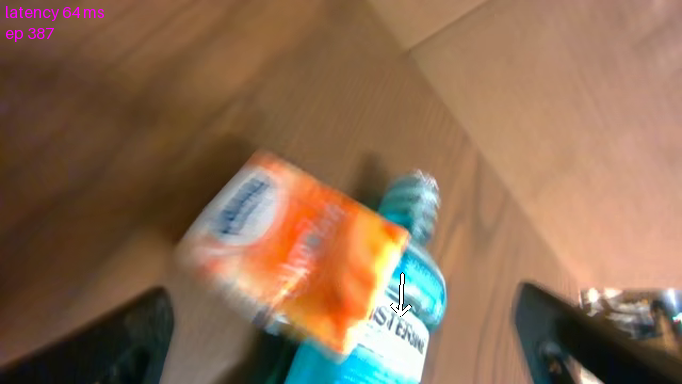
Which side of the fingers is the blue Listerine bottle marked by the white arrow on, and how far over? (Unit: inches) For the blue Listerine bottle marked by the white arrow: 1.1 in to the right.
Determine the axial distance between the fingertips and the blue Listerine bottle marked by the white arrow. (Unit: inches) About 2.1 in, forward only.
